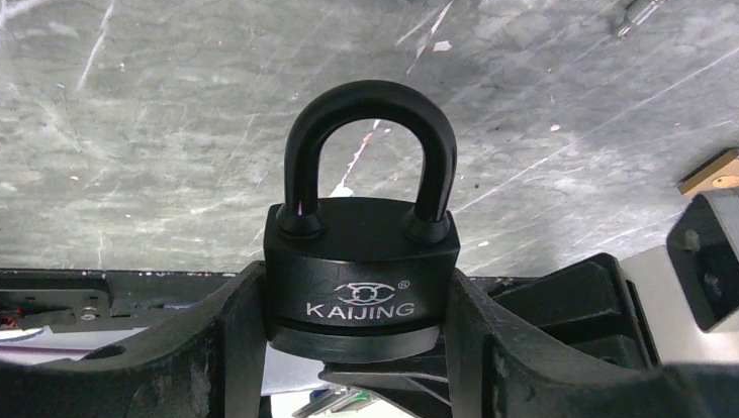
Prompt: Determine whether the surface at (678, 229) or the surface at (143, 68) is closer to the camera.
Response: the surface at (678, 229)

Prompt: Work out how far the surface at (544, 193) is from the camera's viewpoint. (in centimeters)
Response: about 35.1 centimeters

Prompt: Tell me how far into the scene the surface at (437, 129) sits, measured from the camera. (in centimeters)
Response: about 10.1 centimeters

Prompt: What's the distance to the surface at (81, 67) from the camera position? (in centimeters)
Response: about 18.8 centimeters

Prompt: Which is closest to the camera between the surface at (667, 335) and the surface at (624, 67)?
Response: the surface at (667, 335)

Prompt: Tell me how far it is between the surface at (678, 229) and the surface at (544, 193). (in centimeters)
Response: about 19.1 centimeters

